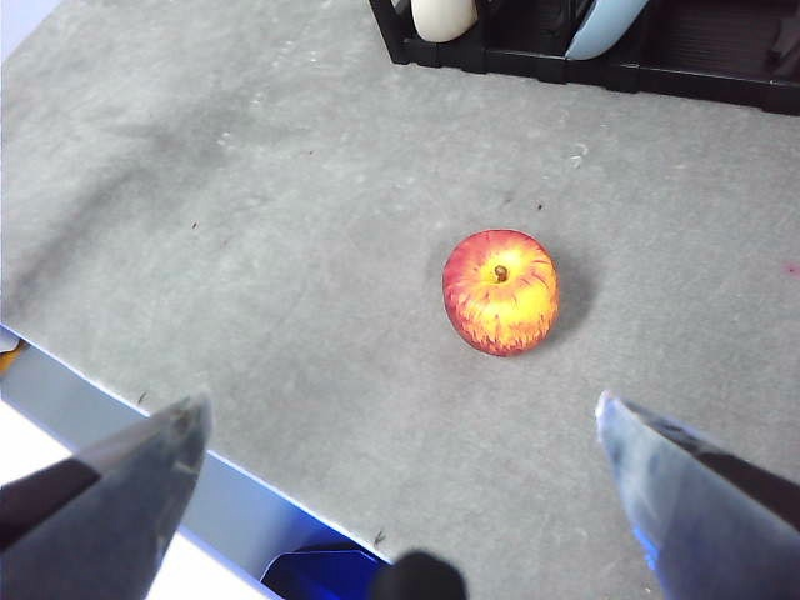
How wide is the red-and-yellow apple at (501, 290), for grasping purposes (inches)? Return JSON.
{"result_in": 2.6}

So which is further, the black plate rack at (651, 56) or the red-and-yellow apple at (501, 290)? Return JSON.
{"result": "black plate rack"}

